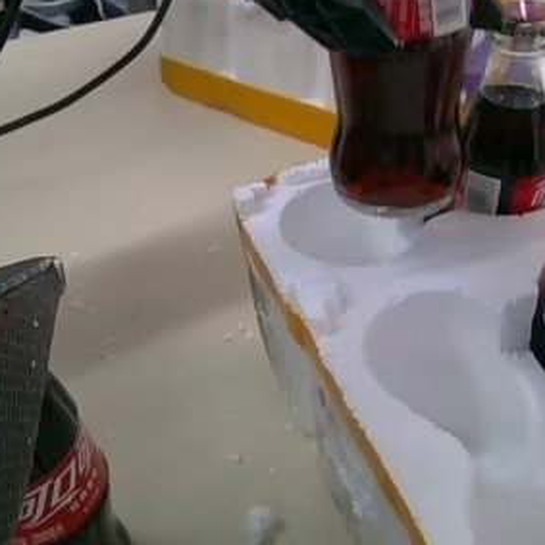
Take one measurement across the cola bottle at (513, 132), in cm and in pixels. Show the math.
True span ~ 9.7 cm
Edges: (513, 2), (513, 212)
Span in the image = 212 - 2 = 210 px
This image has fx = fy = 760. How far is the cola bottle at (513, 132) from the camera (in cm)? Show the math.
Depth = focal length * true span / span in the image = 760 * 9.7 / 210 = 35.1 cm
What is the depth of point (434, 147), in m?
0.314
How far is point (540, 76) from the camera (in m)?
0.336
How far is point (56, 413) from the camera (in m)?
0.258
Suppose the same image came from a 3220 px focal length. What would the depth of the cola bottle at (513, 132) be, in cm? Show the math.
Depth = focal length * true span / span in the image = 3220 * 9.7 / 210 = 148.7 cm
